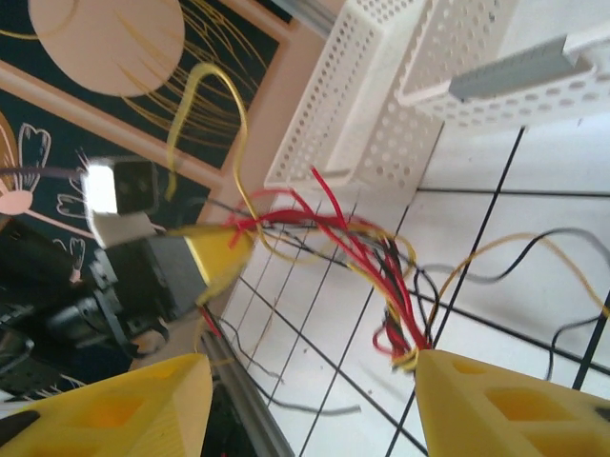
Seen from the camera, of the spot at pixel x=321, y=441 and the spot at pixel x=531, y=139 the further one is the spot at pixel x=321, y=441.
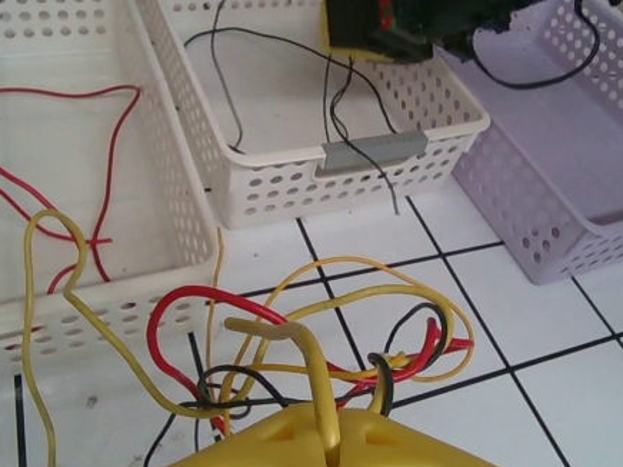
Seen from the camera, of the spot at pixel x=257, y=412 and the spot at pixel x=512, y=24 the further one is the spot at pixel x=512, y=24.
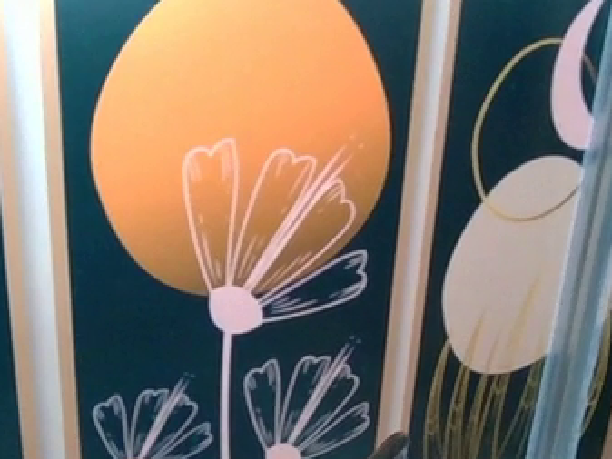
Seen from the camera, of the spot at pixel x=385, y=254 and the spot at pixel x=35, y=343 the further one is the spot at pixel x=385, y=254.
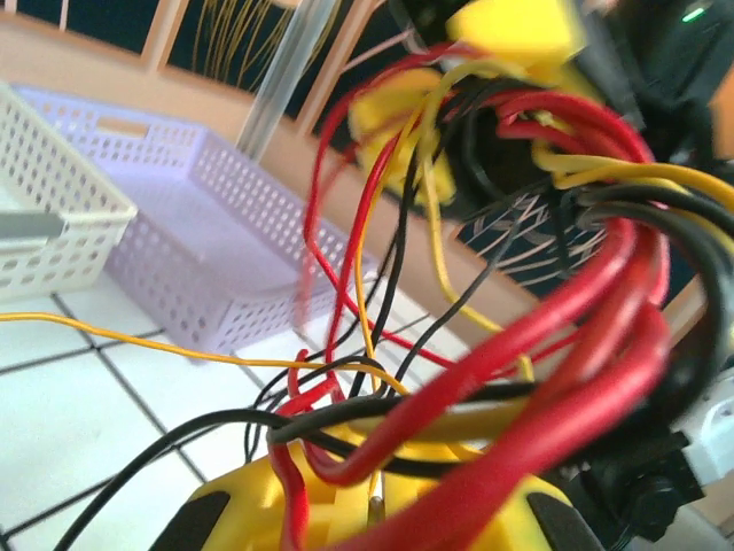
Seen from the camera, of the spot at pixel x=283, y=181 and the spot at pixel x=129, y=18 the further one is the spot at pixel x=283, y=181.
